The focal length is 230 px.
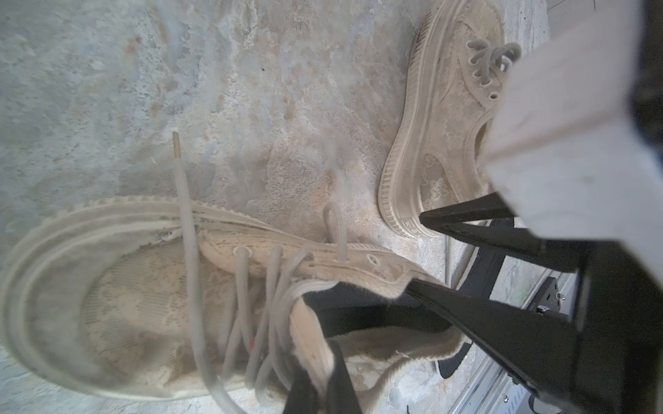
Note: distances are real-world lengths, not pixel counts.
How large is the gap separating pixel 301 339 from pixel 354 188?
0.147 meters

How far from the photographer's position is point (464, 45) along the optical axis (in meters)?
0.209

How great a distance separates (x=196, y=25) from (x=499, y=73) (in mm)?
238

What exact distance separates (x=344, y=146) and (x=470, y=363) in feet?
1.070

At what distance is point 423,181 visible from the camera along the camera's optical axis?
0.210 metres

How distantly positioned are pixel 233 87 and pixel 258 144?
1.51 inches

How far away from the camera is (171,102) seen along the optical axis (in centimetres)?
14.3

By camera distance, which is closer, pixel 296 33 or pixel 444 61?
pixel 296 33

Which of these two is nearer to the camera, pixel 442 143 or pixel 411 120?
pixel 442 143

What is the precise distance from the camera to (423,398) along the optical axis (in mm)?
266

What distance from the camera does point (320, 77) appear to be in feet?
0.631

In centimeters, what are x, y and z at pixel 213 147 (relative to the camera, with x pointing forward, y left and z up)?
(15.4, 7.2, 4.3)

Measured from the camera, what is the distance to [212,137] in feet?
0.505

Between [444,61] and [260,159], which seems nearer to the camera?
[260,159]

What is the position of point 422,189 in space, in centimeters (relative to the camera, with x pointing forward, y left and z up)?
(21.0, -9.2, 2.3)

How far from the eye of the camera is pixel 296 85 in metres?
0.182

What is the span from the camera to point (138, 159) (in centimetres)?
13.5
